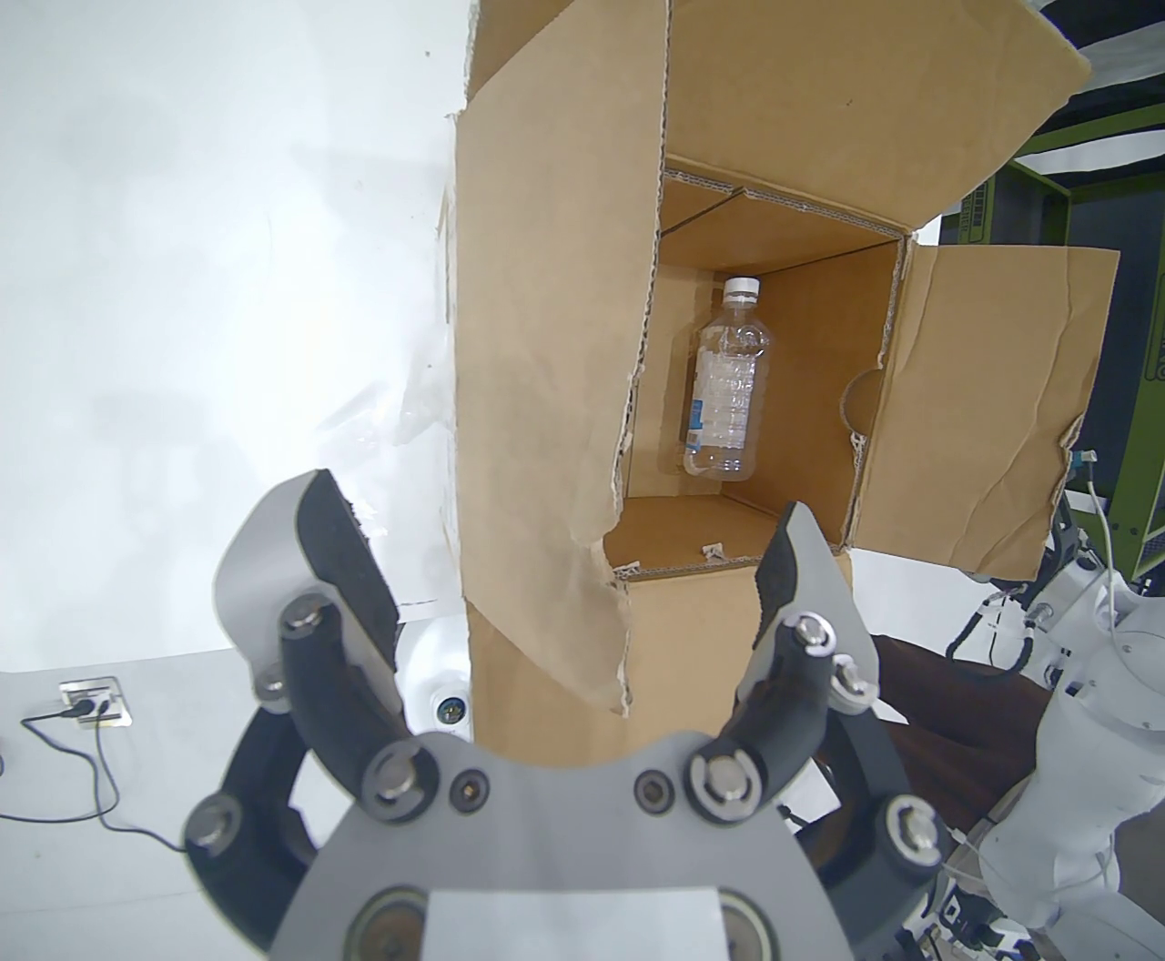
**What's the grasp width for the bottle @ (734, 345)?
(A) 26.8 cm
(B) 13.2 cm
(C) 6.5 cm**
(C) 6.5 cm

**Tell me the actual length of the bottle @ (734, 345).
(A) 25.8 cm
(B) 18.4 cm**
(B) 18.4 cm

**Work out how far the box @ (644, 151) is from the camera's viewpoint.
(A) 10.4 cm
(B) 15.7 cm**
(A) 10.4 cm

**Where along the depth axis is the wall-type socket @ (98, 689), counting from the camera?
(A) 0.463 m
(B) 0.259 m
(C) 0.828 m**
(C) 0.828 m

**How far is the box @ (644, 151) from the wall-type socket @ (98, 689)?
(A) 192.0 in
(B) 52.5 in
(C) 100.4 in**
(B) 52.5 in

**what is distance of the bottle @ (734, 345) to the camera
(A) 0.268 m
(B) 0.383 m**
(B) 0.383 m

